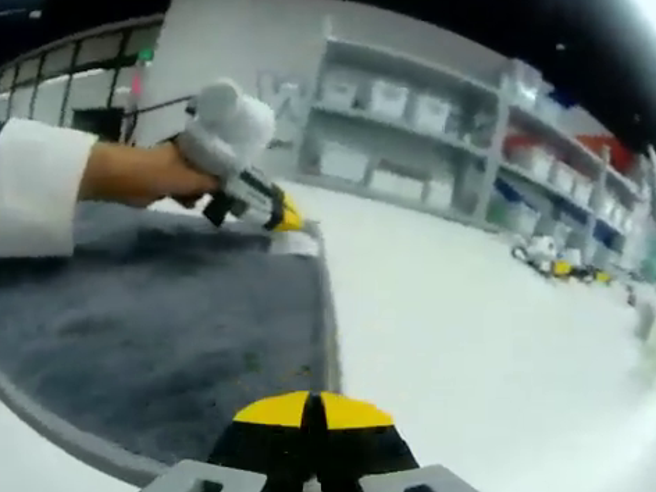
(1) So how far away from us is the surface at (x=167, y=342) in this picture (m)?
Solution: ~0.14 meters
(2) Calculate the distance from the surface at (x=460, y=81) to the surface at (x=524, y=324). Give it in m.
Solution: ~2.34 meters
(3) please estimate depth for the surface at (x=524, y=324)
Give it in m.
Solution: ~0.29 meters
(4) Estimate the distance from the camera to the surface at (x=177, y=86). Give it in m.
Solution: ~2.27 meters
